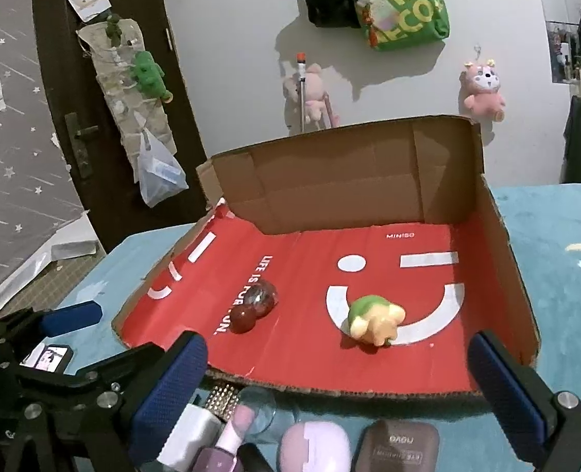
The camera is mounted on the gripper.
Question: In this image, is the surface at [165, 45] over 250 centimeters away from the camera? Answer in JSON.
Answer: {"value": false}

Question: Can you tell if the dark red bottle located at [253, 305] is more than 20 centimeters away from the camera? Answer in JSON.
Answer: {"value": true}

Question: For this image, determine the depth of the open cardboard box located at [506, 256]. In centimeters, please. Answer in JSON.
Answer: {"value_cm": 19.6}

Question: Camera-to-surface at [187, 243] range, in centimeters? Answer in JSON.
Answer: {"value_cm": 39.2}

